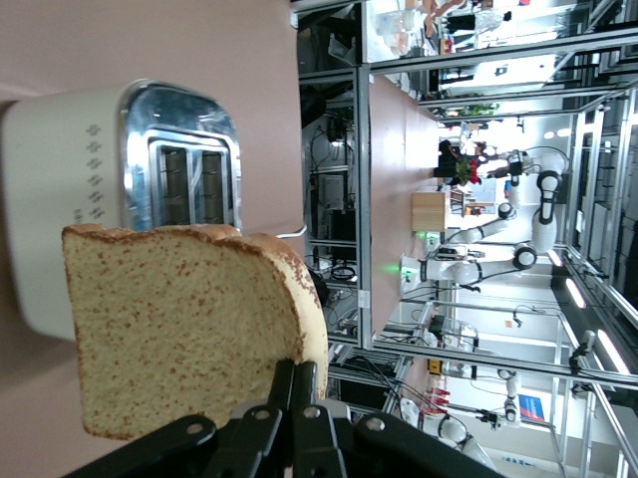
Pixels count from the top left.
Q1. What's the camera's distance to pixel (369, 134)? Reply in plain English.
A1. I'd estimate 5.0 ft.

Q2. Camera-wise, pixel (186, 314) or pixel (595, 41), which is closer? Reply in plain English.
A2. I'd say pixel (186, 314).

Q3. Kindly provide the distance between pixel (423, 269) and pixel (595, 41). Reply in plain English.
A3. Around 4.4 ft, point to point.

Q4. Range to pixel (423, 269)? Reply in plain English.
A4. It's roughly 7.4 ft from the lens.

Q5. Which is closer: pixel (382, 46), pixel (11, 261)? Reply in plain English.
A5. Pixel (11, 261) is closer.

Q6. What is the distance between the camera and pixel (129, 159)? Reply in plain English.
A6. 1.0 ft, roughly.

